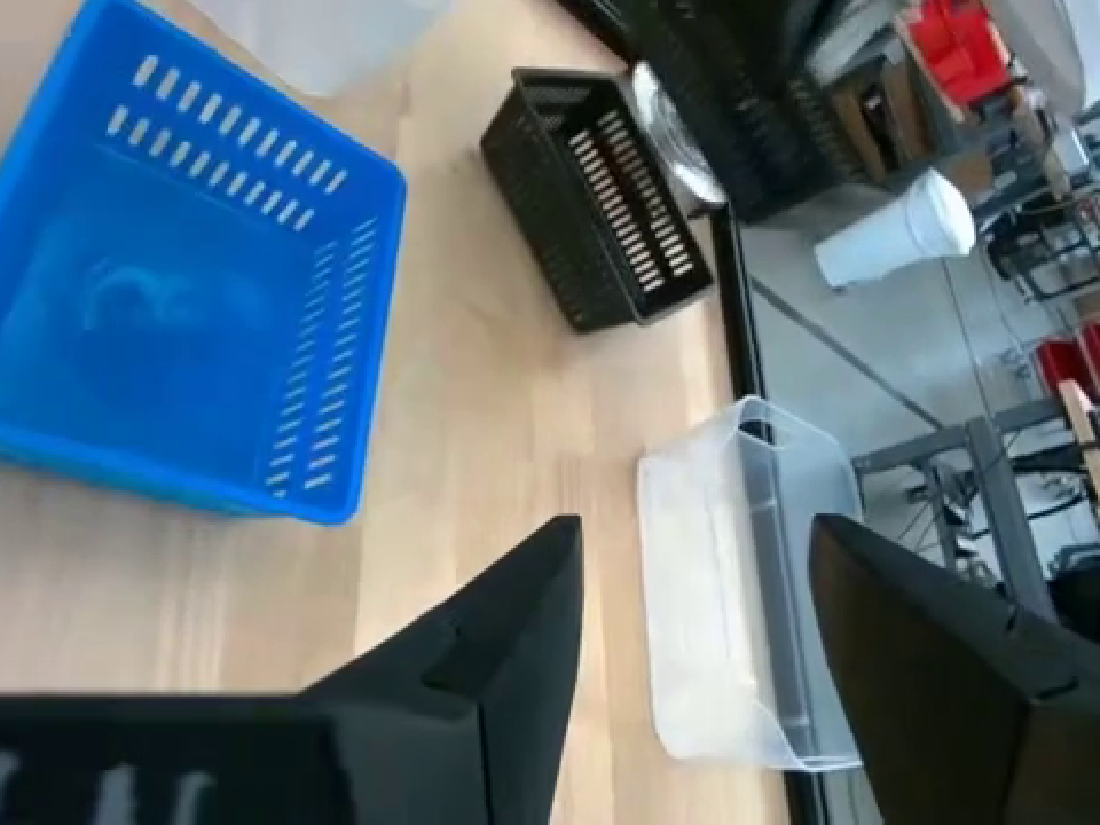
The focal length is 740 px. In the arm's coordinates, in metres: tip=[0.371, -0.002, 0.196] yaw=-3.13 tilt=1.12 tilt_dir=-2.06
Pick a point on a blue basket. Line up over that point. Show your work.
Blue basket: pixel (145, 354)
Going straight down, the gripper lands at: (202, 710)
Error right in the picture ~ -0.052 m
Error up in the picture ~ 0.109 m
Picture right, in the arm's axes = (cos(yaw), sin(yaw)) = (cos(-3.13), sin(-3.13)) = (-1.000, -0.012)
Picture up, in the arm's axes = (-sin(yaw), cos(yaw)) = (0.012, -1.000)
Move = error right * picture right + error up * picture up = -0.052 * (-1.000, -0.012) + 0.109 * (0.012, -1.000) = (0.053, -0.108) m
Goal = tip + move = (0.371, -0.002) + (0.053, -0.108) = (0.424, -0.110) m
Distance to move = sqrt(0.053**2 + (-0.108)**2) = 0.120 m
Lined up to begin with (within 0.02 m)? 0.120 >= 0.02, so no
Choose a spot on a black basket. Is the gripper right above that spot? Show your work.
Black basket: pixel (546, 147)
Going straight down, the gripper lands at: (202, 710)
Error right in the picture ~ 0.073 m
Error up in the picture ~ 0.284 m
Picture right, in the arm's axes = (cos(yaw), sin(yaw)) = (cos(-3.13), sin(-3.13)) = (-1.000, -0.012)
Picture up, in the arm's axes = (-sin(yaw), cos(yaw)) = (0.012, -1.000)
Move = error right * picture right + error up * picture up = 0.073 * (-1.000, -0.012) + 0.284 * (0.012, -1.000) = (-0.070, -0.285) m
Goal = tip + move = (0.371, -0.002) + (-0.070, -0.285) = (0.301, -0.287) m
Distance to move = sqrt((-0.070)**2 + (-0.285)**2) = 0.293 m
Lined up (within 0.02 m)? 0.293 >= 0.02, so no
